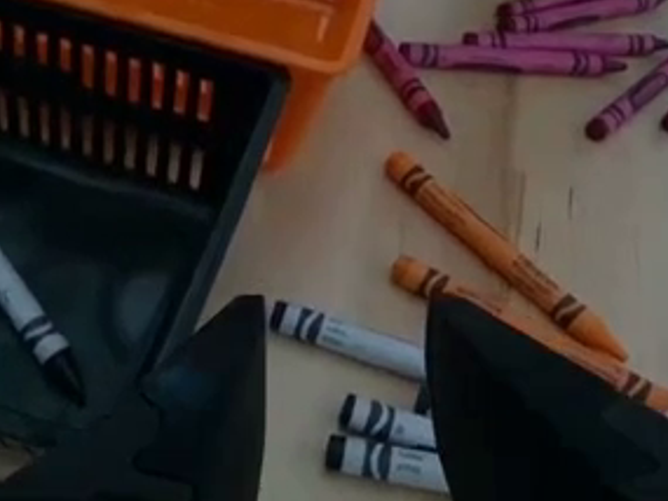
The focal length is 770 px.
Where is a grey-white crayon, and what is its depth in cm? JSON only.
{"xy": [296, 321], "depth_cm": 20.7}
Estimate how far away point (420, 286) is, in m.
0.22
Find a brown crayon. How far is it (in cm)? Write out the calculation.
Pixel: (416, 181)
Edges: (388, 159), (624, 359)
Size in the image = sqrt((624 - 388)^2 + (359 - 159)^2) = 309 px
Physical size: about 9.2 cm
Distance = focal length * physical size / size in the image = 770 * 9.2 / 309 = 22.9 cm
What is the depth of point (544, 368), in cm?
7.9
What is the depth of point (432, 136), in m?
0.27
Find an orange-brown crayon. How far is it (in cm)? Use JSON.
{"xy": [420, 279], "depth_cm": 22.1}
